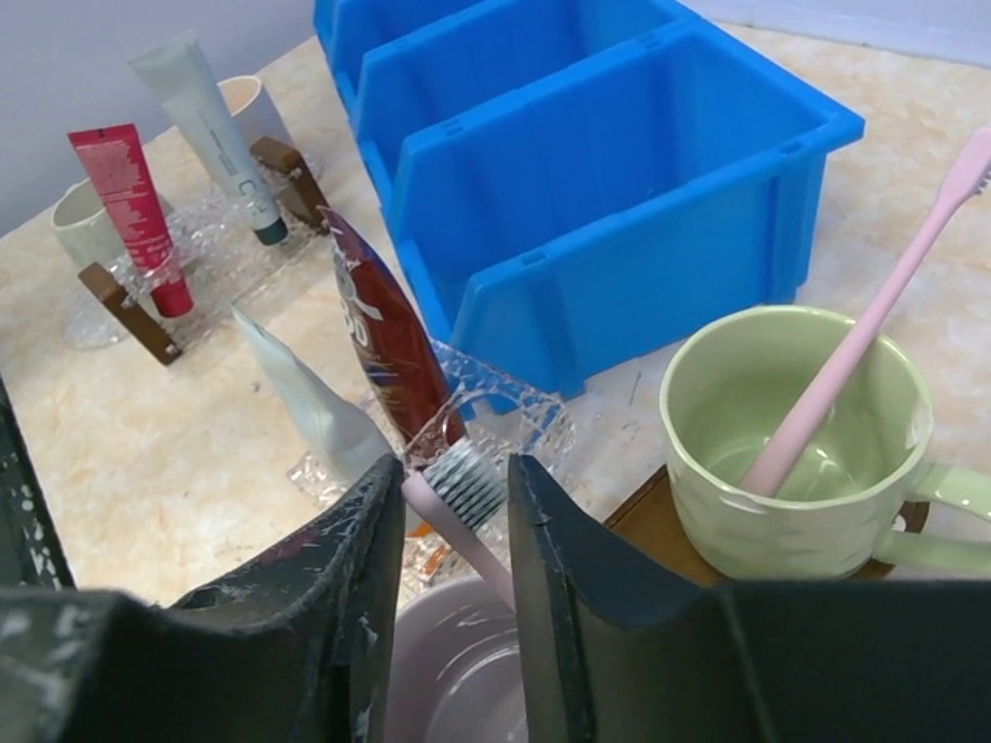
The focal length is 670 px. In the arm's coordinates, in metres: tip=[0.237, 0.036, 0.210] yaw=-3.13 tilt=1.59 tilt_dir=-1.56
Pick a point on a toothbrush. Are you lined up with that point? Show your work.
Toothbrush: pixel (966, 178)
Spot straight below the gripper: (459, 468)
Error right in the picture ≈ 0.158 m
Error up in the picture ≈ 0.103 m
Picture right, in the arm's axes = (cos(yaw), sin(yaw)) = (cos(-3.13), sin(-3.13)) = (-1.000, -0.012)
Picture up, in the arm's axes = (-sin(yaw), cos(yaw)) = (0.012, -1.000)
Move = error right · picture right + error up · picture up = 0.158 · (-1.000, -0.012) + 0.103 · (0.012, -1.000) = (-0.157, -0.105) m
New position = tip + move = (0.237, 0.036) + (-0.157, -0.105) = (0.080, -0.069) m
Length of the move = √((-0.157)² + (-0.105)²) = 0.189 m
Lined up (within 0.02 m)? 0.189 ≥ 0.02, so no
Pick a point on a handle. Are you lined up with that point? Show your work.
Handle: pixel (953, 486)
Spot straight below the gripper: (459, 468)
Error right in the picture ≈ 0.134 m
Error up in the picture ≈ 0.027 m (measured in the arm's xy plane; from this camera angle, the point appears below the landing spot)
Picture right, in the arm's axes = (cos(yaw), sin(yaw)) = (cos(-3.13), sin(-3.13)) = (-1.000, -0.012)
Picture up, in the arm's axes = (-sin(yaw), cos(yaw)) = (0.012, -1.000)
Move = error right · picture right + error up · picture up = 0.134 · (-1.000, -0.012) + 0.027 · (0.012, -1.000) = (-0.134, -0.029) m
New position = tip + move = (0.237, 0.036) + (-0.134, -0.029) = (0.103, 0.007) m
Length of the move = √((-0.134)² + (-0.029)²) = 0.137 m
Lined up (within 0.02 m)? 0.137 ≥ 0.02, so no
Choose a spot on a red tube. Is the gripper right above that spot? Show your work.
Red tube: pixel (109, 150)
Spot straight below the gripper: (459, 468)
Error right in the picture ≈ -0.275 m
Error up in the picture ≈ 0.344 m
Picture right, in the arm's axes = (cos(yaw), sin(yaw)) = (cos(-3.13), sin(-3.13)) = (-1.000, -0.012)
Picture up, in the arm's axes = (-sin(yaw), cos(yaw)) = (0.012, -1.000)
Move = error right · picture right + error up · picture up = -0.275 · (-1.000, -0.012) + 0.344 · (0.012, -1.000) = (0.279, -0.341) m
New position = tip + move = (0.237, 0.036) + (0.279, -0.341) = (0.516, -0.305) m
Length of the move = √(0.279² + (-0.341)²) = 0.441 m
Lined up (within 0.02 m)? 0.441 ≥ 0.02, so no
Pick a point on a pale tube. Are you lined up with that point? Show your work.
Pale tube: pixel (174, 70)
Spot straight below the gripper: (459, 468)
Error right in the picture ≈ -0.223 m
Error up in the picture ≈ 0.389 m
Picture right, in the arm's axes = (cos(yaw), sin(yaw)) = (cos(-3.13), sin(-3.13)) = (-1.000, -0.012)
Picture up, in the arm's axes = (-sin(yaw), cos(yaw)) = (0.012, -1.000)
Move = error right · picture right + error up · picture up = -0.223 · (-1.000, -0.012) + 0.389 · (0.012, -1.000) = (0.228, -0.386) m
New position = tip + move = (0.237, 0.036) + (0.228, -0.386) = (0.465, -0.350) m
Length of the move = √(0.228² + (-0.386)²) = 0.448 m
Lined up (within 0.02 m)? 0.448 ≥ 0.02, so no
